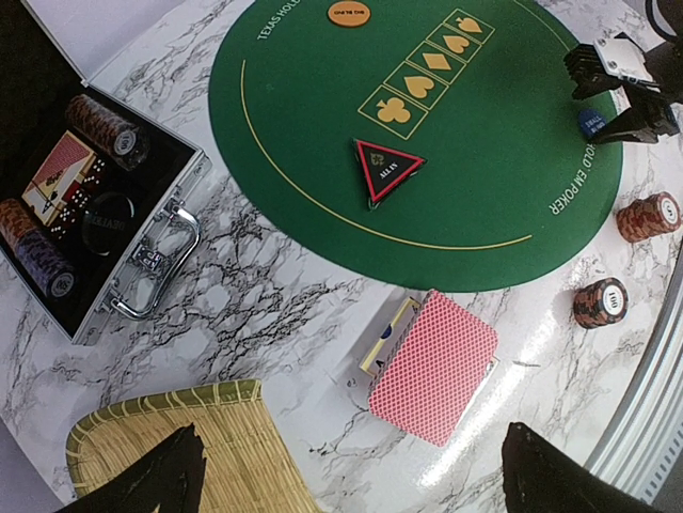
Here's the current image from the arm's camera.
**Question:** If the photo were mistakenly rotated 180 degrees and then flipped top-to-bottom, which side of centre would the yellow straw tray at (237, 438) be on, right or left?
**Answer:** Right

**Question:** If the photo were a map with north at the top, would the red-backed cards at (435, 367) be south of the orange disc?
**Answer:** Yes

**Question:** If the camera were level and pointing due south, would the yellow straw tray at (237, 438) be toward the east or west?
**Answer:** East

